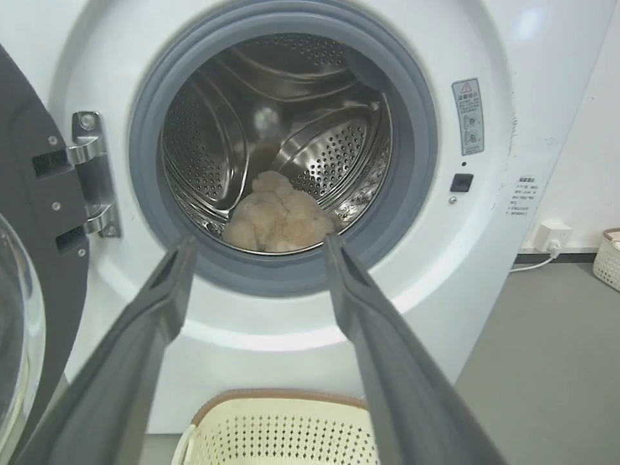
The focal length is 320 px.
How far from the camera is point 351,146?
0.710m

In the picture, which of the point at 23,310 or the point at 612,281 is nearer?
the point at 23,310

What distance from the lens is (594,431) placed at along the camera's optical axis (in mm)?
658

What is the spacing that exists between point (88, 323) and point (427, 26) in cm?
50.9

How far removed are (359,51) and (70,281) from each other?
0.369 m

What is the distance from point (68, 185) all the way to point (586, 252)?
1552 millimetres

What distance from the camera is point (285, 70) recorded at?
2.012 ft

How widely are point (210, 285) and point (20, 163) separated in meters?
0.244

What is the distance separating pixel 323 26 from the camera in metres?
0.287

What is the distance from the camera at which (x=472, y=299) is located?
0.456m

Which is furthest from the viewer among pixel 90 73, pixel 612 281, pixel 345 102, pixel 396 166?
pixel 612 281

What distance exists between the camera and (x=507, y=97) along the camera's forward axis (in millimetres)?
338

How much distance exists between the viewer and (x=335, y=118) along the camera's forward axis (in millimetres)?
686

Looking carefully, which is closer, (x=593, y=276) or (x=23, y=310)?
(x=23, y=310)

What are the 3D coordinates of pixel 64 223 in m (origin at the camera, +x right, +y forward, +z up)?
(-0.226, 0.263, 0.008)

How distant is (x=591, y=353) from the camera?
0.847 m

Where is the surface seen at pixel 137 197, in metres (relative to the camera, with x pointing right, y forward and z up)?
(-0.193, 0.331, 0.038)

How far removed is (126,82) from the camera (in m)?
0.279

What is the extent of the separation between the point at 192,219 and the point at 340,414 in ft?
1.202

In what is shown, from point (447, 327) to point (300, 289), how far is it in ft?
0.720

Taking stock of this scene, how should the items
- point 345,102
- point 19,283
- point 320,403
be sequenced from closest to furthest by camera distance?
point 19,283 < point 320,403 < point 345,102

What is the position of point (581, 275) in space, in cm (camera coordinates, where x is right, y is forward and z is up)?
(92.5, 116.9, -14.7)

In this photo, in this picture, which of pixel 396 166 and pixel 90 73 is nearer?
pixel 90 73
